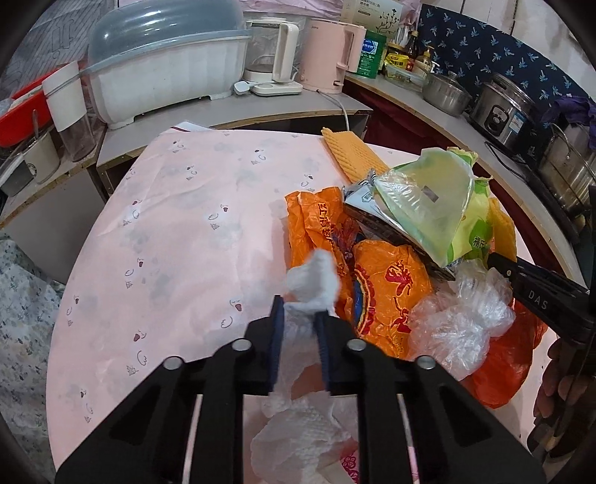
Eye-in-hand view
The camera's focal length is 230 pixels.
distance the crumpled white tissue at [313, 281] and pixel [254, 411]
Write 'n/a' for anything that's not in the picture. 10.2 centimetres
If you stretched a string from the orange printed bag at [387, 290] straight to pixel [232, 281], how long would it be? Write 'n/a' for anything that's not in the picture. 12.0 centimetres
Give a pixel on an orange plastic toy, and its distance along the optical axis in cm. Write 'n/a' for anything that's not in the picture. n/a
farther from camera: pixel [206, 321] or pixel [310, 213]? Pixel [310, 213]
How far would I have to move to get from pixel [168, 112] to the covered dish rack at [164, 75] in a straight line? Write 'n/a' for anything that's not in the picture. 9.8 centimetres
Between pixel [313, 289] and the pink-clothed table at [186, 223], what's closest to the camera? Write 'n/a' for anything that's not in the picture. Pixel [313, 289]
